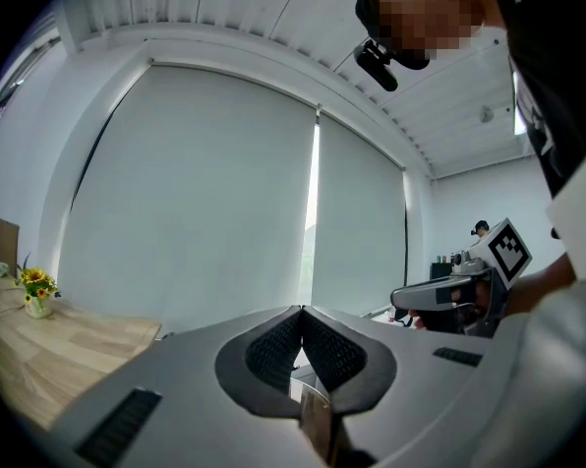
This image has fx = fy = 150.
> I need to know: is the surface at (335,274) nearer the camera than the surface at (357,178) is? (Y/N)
Y
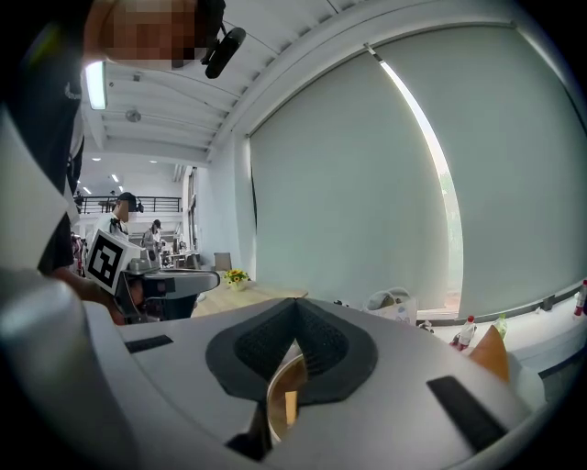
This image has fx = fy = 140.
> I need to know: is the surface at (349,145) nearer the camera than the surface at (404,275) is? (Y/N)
N
